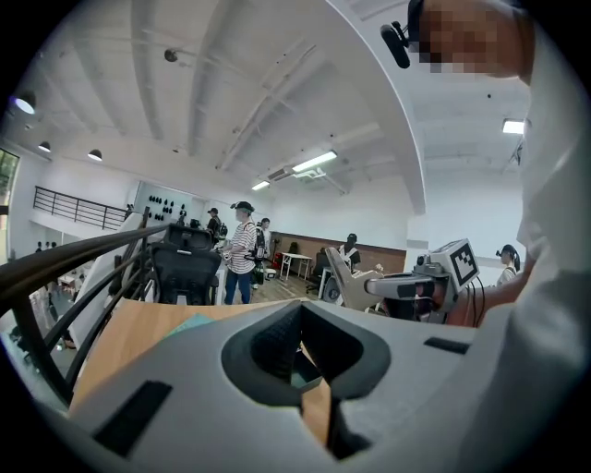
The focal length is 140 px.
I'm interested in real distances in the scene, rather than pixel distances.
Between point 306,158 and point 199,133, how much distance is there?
10.358 feet

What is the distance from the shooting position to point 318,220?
4.288 meters

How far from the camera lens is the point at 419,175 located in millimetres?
1170

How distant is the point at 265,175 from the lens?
4.819 metres

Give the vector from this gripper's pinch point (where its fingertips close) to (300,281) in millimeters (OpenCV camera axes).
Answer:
(99, 1390, 3936)

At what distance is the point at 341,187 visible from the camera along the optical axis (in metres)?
3.543

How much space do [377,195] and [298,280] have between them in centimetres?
320.3

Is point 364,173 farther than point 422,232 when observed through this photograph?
Yes

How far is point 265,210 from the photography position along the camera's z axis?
612.2 centimetres

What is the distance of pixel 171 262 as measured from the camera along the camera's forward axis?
75.5cm

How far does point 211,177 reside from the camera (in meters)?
4.844

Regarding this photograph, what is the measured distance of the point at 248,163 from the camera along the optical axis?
4.349 meters

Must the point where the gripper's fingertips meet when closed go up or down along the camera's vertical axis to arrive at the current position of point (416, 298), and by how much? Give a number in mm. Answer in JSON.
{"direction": "down", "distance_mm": 46}

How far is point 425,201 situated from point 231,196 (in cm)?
609.4

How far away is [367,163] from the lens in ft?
9.169

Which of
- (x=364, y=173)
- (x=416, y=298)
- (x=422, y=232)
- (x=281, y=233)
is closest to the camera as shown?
(x=416, y=298)

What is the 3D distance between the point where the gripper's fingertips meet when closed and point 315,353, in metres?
0.044

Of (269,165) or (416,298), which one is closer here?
(416,298)

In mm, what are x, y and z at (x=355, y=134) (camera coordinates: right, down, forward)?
(1102, -1854, 2172)

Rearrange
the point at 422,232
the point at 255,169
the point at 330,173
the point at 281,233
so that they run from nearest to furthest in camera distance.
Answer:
the point at 422,232 < the point at 330,173 < the point at 255,169 < the point at 281,233

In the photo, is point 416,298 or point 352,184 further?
point 352,184

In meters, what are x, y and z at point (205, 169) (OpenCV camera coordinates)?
(-3.610, -2.521, 4.640)

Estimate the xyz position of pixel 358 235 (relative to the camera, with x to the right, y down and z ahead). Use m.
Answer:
(1.544, 0.045, 3.316)

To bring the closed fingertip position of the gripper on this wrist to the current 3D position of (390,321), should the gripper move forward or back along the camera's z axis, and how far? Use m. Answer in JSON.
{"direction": "back", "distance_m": 0.051}

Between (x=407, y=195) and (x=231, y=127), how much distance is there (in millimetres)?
4439

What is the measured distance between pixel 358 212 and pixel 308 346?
12.288ft

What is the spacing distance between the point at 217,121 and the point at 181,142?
2.125 m
